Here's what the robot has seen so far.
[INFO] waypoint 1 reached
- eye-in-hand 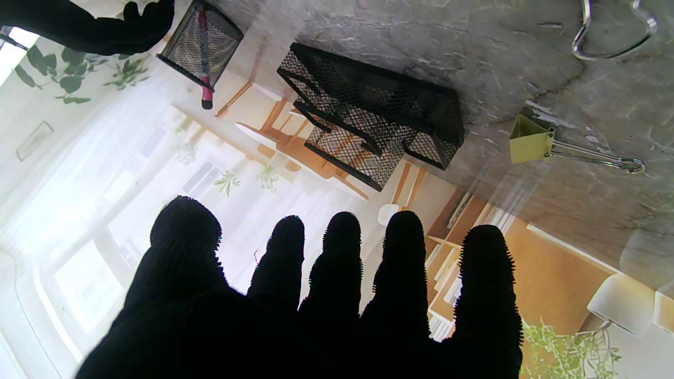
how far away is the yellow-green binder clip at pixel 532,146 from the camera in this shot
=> Around 0.221m.
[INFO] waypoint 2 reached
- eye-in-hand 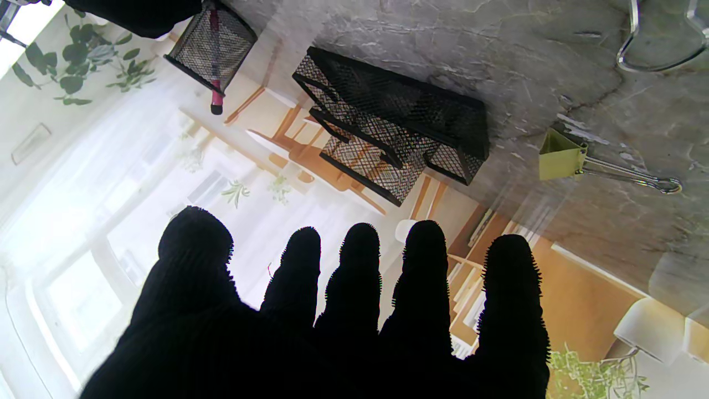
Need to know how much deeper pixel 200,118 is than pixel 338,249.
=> Around 0.230m.
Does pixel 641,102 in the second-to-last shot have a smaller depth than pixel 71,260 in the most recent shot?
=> Yes.
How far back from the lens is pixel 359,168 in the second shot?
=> Around 0.332m.
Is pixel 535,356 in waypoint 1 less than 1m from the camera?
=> Yes.
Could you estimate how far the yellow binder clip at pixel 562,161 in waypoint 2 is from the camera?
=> Around 0.218m.
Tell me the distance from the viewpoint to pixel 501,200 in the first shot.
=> Around 0.462m.
